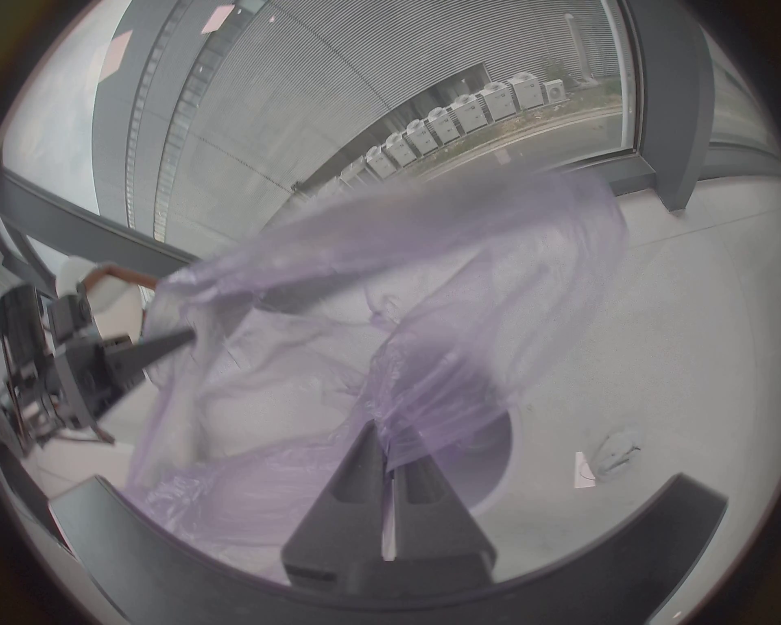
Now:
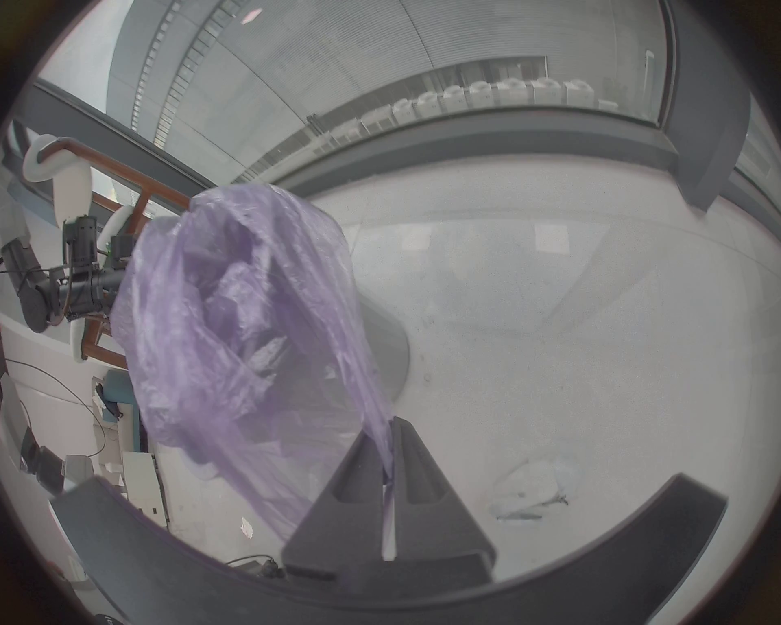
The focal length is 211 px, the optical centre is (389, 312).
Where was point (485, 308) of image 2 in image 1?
[556, 350]
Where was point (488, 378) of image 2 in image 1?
[571, 395]
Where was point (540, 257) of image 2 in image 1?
[581, 304]
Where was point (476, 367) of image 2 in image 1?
[562, 391]
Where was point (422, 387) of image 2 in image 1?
[530, 416]
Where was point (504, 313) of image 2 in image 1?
[569, 350]
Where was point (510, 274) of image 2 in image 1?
[565, 321]
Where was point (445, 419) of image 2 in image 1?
[551, 431]
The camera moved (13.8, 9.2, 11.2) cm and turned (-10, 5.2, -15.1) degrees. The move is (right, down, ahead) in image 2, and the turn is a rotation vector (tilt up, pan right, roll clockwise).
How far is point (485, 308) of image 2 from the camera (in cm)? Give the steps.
In image 1: (556, 350)
Lens distortion: too large to triangulate
Estimated depth: about 26.5 cm
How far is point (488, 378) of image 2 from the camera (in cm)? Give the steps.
In image 1: (571, 395)
Lens distortion: too large to triangulate
Estimated depth: about 23.8 cm
